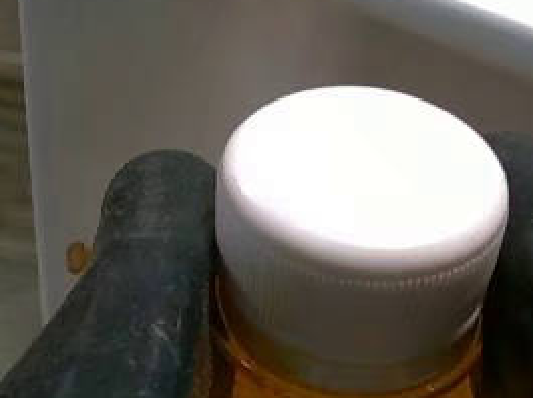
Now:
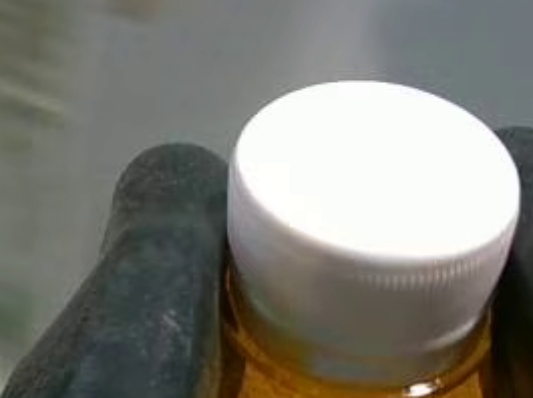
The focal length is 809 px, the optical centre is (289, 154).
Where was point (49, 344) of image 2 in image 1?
on the gripper
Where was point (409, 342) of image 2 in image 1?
on the gripper
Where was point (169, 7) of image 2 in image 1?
hidden
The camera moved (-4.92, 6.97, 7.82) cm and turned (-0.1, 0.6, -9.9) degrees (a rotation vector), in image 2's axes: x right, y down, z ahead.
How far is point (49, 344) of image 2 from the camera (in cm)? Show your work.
Match in image 1: it moves with the camera, so can't triangulate
Depth by eye: about 6.3 cm
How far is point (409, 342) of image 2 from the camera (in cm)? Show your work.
Match in image 1: it moves with the camera, so can't triangulate
Depth by eye: about 7.2 cm
